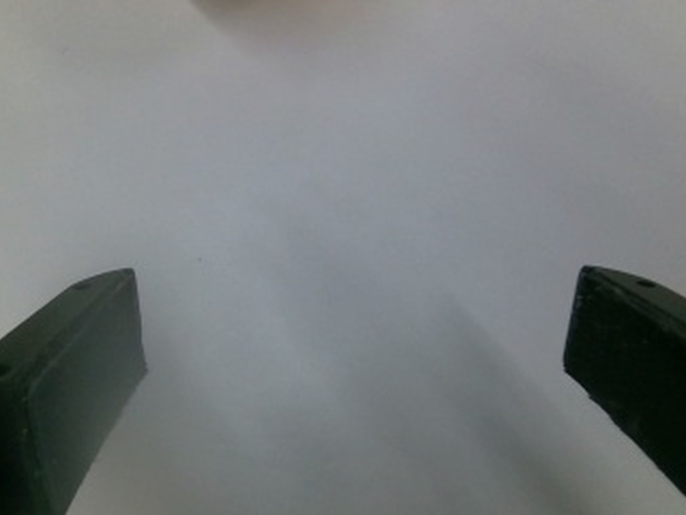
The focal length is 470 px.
distance camera to point [644, 325]: 0.076 m
3D distance between point [331, 202] and point [9, 402]: 0.112 m
camera range gap point [232, 194] over point [9, 402]: 0.101 m
